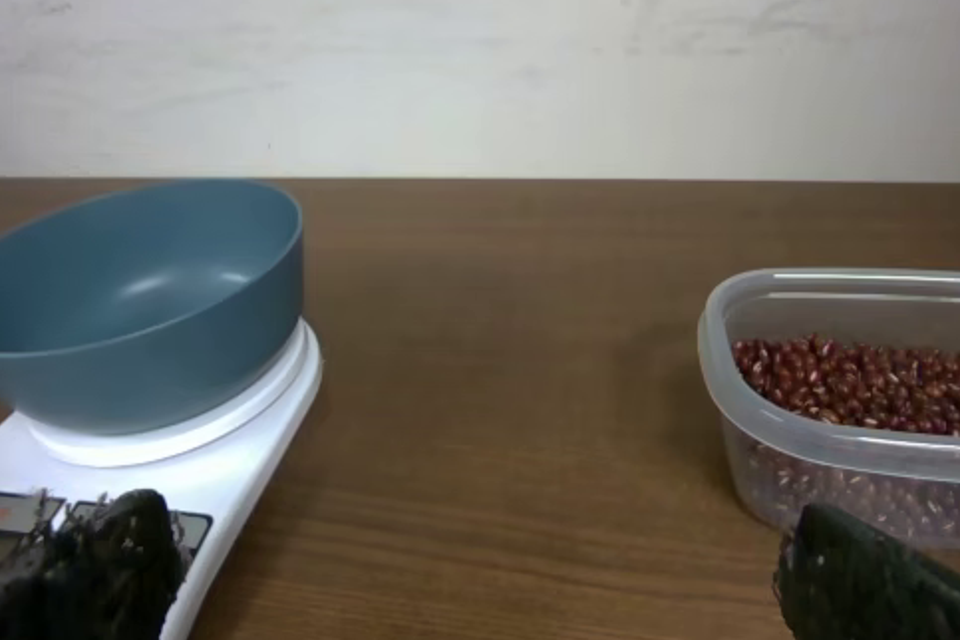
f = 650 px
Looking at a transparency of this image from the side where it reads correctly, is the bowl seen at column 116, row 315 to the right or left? Left.
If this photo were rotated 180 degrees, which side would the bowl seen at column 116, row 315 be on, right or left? Right.
